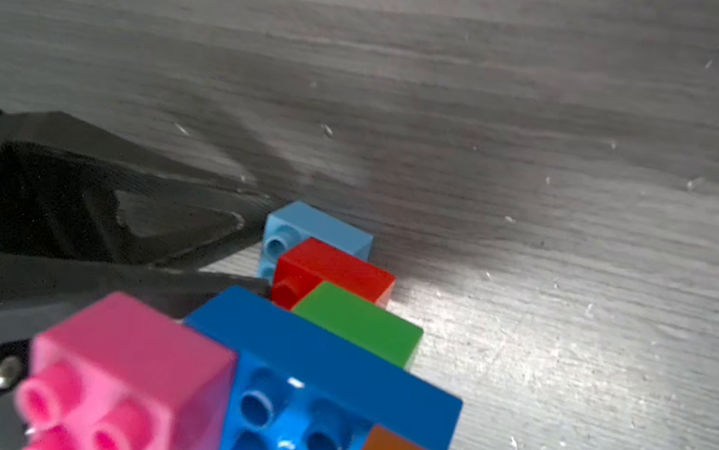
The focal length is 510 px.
measured depth of the point at (583, 101): 0.139 m
closer: the point at (505, 129) or the point at (86, 116): The point at (505, 129)
distance camera to the point at (10, 131): 0.172 m
camera distance difference the point at (232, 270) vs the point at (346, 82): 0.035 m
distance from camera to the point at (392, 169): 0.172 m
distance between the point at (505, 129) and the point at (392, 169): 0.040 m
